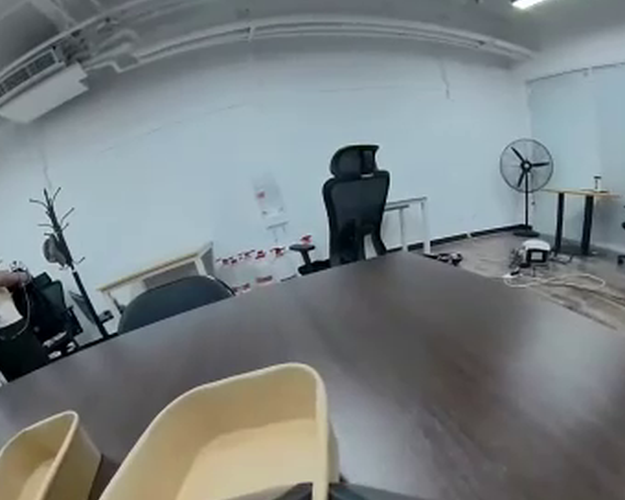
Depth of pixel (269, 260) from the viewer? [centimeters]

283 cm from the camera.

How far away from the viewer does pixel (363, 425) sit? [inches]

About 6 in from the camera.

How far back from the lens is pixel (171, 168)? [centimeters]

Close to 290 cm.

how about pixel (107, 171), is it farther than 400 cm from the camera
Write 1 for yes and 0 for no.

0

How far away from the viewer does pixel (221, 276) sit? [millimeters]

About 2883 mm.

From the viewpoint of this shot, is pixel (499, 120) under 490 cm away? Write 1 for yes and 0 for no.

1

